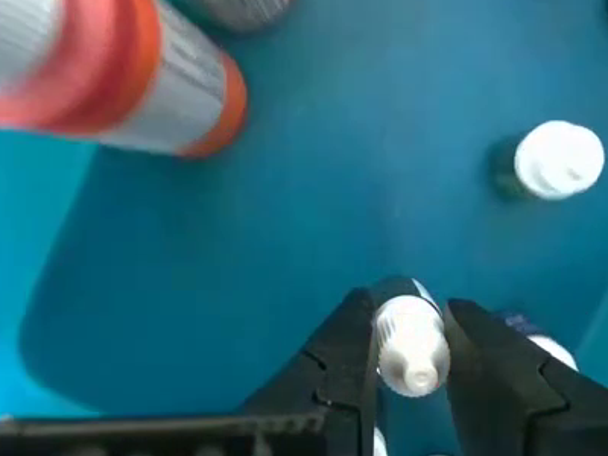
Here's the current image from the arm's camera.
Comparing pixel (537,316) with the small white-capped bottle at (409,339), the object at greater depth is pixel (537,316).
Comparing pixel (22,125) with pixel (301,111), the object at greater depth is pixel (301,111).
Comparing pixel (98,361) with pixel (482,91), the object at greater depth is pixel (98,361).
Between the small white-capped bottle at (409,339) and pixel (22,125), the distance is 75 mm.
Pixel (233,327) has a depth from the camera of 161 mm.
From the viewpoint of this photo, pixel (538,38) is 140 mm away.
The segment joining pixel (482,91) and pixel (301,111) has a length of 55 mm.
